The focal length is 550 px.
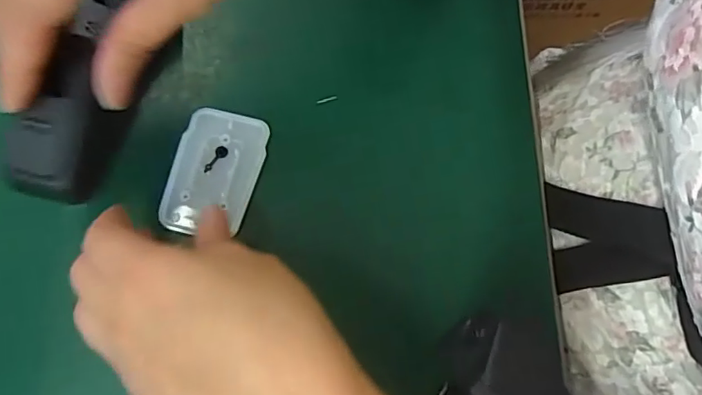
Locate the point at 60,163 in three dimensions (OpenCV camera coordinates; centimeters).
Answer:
(-11.9, -1.4, 22.0)

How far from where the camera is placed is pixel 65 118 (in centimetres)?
22.0

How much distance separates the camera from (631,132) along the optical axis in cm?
29.4

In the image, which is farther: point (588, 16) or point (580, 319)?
point (588, 16)

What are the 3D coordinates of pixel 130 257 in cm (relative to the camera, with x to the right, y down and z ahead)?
(-7.8, 2.1, 19.2)

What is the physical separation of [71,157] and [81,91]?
0.090 feet

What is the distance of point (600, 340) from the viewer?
29.3cm

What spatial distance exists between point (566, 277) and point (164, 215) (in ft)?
0.703

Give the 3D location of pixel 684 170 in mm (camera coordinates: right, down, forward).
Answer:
(120, -10, 200)

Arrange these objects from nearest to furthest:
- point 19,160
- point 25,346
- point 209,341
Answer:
point 209,341 < point 19,160 < point 25,346

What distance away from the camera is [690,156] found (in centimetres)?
19.8

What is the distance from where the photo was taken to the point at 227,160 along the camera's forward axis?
0.290 m

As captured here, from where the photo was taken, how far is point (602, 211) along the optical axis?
0.289 m

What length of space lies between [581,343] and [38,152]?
283 millimetres

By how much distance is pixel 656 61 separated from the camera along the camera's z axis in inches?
8.74

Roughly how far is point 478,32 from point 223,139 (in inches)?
6.31

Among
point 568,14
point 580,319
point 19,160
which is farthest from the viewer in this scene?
point 568,14

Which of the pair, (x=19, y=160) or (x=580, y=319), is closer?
(x=19, y=160)

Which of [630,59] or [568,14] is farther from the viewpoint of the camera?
[568,14]

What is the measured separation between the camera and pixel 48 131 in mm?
219

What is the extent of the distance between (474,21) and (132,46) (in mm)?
196

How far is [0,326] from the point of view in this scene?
25.9 centimetres

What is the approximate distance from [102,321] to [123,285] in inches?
0.84
